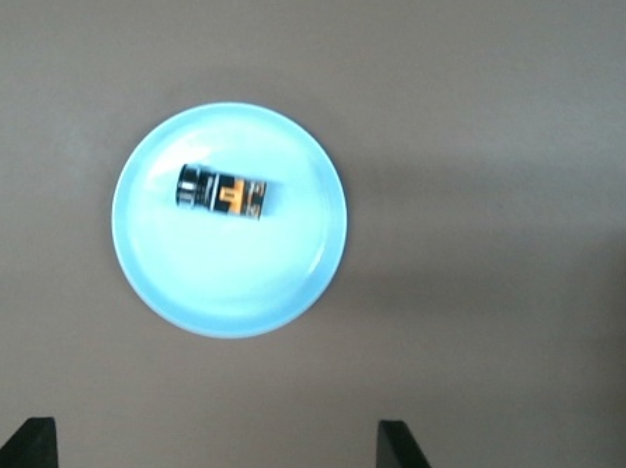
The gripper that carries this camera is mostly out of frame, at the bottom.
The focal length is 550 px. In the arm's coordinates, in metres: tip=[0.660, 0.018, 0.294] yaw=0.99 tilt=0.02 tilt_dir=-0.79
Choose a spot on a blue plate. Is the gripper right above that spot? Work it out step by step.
Blue plate: pixel (226, 276)
Spot straight below the gripper: (241, 281)
Offset right in the image ≈ -0.011 m
Offset up in the image ≈ 0.005 m
Image right, in the arm's axes = (cos(yaw), sin(yaw)) = (cos(0.99), sin(0.99)) = (0.549, 0.836)
Image up, in the arm's axes = (-sin(yaw), cos(yaw)) = (-0.836, 0.549)
Move = offset right × image right + offset up × image up = -0.011 × (0.549, 0.836) + 0.005 × (-0.836, 0.549) = (-0.010, -0.006) m
New position = tip + move = (0.660, 0.018) + (-0.010, -0.006) = (0.650, 0.012) m
Distance to move = √((-0.010)² + (-0.006)²) = 0.012 m
Lined up (within 0.02 m)? 0.012 < 0.02, so yes
